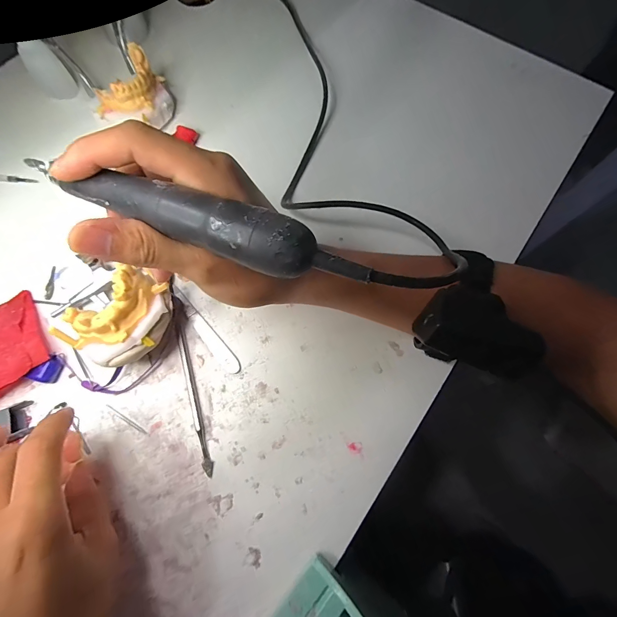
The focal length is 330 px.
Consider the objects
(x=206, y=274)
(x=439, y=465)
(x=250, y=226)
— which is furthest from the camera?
(x=439, y=465)

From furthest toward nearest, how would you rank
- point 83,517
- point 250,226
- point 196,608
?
point 196,608, point 83,517, point 250,226

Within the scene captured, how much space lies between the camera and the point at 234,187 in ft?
0.543

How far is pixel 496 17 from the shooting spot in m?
0.971

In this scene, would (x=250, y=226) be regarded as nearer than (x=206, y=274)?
Yes

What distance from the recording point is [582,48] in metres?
0.816

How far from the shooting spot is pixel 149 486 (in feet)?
0.807

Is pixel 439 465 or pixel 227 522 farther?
pixel 439 465

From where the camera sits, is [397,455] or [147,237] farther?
[397,455]

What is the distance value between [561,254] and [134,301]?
1204 millimetres

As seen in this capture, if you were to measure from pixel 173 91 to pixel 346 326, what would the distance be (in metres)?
0.332

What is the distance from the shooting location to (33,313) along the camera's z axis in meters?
0.284

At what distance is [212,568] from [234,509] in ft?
0.127

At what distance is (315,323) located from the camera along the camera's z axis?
28.8cm

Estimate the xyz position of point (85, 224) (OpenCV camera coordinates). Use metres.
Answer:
(-0.098, -0.037, 0.147)

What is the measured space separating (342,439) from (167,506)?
0.447 ft

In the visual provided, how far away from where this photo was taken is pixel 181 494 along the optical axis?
0.803ft

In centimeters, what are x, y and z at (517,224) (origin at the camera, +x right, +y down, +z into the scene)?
(32.3, -13.1, 51.6)

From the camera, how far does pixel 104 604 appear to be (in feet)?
0.585

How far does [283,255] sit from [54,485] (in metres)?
0.168

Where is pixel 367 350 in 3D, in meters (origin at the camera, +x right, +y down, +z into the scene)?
(0.050, 0.035, 0.281)

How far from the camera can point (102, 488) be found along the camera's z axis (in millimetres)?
245
